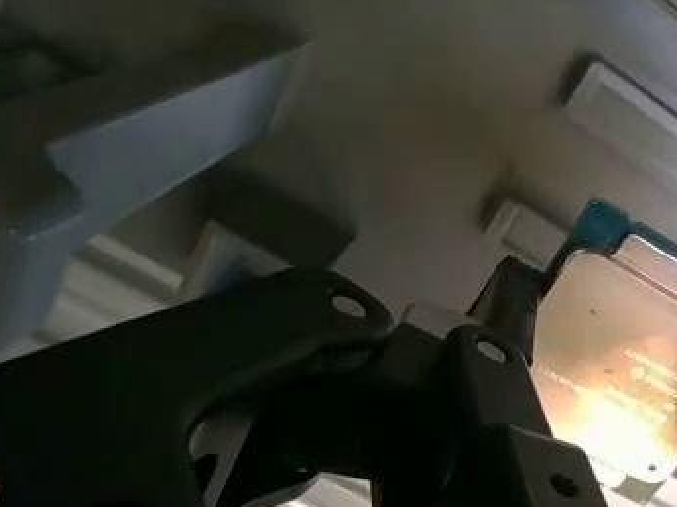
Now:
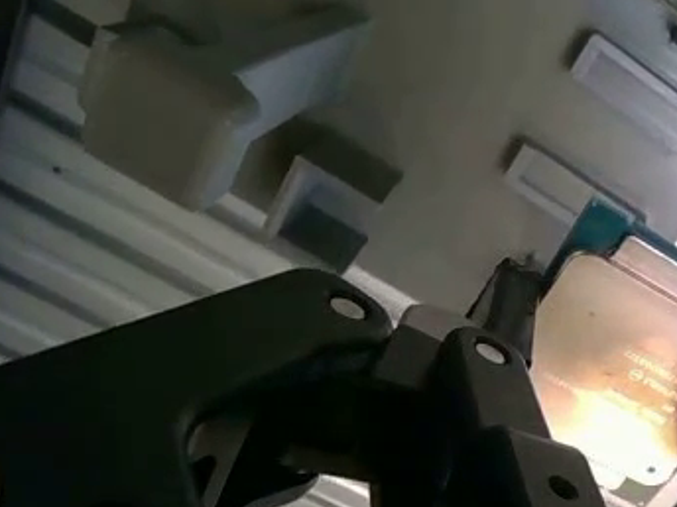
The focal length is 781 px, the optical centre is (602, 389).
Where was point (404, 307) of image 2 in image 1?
hidden
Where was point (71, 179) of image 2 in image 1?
out of view
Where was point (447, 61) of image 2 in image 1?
[408, 95]
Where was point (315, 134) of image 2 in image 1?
[237, 190]
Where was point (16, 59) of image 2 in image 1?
out of view
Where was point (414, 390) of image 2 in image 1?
on the gripper
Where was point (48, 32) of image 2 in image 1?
out of view
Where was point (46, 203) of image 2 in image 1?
out of view
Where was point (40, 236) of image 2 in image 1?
out of view
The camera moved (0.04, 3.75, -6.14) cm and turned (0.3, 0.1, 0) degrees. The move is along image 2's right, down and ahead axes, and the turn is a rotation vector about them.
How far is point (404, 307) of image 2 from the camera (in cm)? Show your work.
In image 1: hidden, so can't triangulate
Depth ~ 34.6 cm
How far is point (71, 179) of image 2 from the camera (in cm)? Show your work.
In image 1: out of view, so can't triangulate
Depth ~ 31.8 cm
